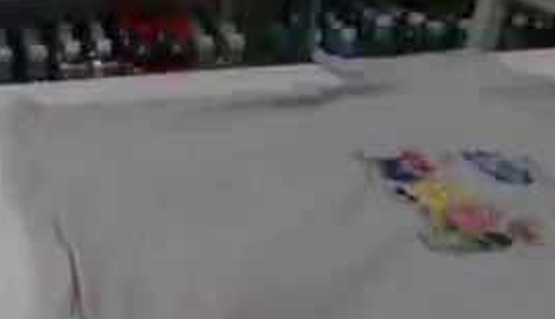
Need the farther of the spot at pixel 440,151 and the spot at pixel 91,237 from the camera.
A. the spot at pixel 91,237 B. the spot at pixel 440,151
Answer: B.
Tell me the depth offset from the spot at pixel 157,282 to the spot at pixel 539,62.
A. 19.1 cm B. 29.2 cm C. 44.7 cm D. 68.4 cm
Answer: C.
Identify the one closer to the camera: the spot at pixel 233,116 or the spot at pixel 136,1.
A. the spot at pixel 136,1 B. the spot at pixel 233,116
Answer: B.
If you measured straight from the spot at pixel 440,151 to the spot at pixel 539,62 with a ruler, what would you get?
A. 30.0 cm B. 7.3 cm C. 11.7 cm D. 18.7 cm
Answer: A.
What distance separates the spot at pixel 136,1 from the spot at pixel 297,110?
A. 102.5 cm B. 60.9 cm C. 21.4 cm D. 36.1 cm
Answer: A.
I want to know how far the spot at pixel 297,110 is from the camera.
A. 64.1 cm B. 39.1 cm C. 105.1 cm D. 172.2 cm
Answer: A.
